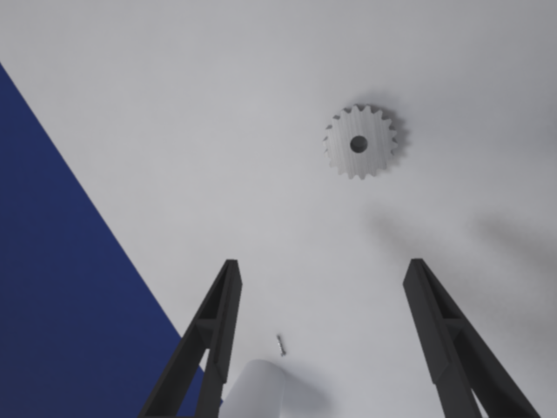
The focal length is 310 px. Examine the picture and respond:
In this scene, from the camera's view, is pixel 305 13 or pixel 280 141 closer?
pixel 305 13

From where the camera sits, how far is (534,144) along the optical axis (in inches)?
7.56

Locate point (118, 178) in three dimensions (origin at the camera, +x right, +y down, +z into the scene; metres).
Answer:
(-0.145, -0.027, 0.291)

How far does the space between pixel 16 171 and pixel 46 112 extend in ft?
5.28

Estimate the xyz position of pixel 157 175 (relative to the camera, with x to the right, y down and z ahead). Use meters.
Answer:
(-0.106, -0.029, 0.278)

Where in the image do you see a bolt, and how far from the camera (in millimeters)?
(283, 352), 315 millimeters

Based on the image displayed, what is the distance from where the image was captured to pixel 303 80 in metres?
0.22

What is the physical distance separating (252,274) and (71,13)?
0.829 ft

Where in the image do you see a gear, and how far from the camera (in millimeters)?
[355, 154], 205 millimeters

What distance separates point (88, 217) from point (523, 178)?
1.69 metres

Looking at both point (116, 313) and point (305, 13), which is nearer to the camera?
point (305, 13)

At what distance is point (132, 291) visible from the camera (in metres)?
1.63

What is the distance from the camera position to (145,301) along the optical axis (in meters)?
1.64

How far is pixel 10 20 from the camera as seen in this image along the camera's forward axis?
0.26 m

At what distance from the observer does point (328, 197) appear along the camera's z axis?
24.3 centimetres

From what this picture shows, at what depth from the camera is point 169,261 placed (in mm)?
313

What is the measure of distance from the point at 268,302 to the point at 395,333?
12.1 cm

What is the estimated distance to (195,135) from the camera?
0.25 meters
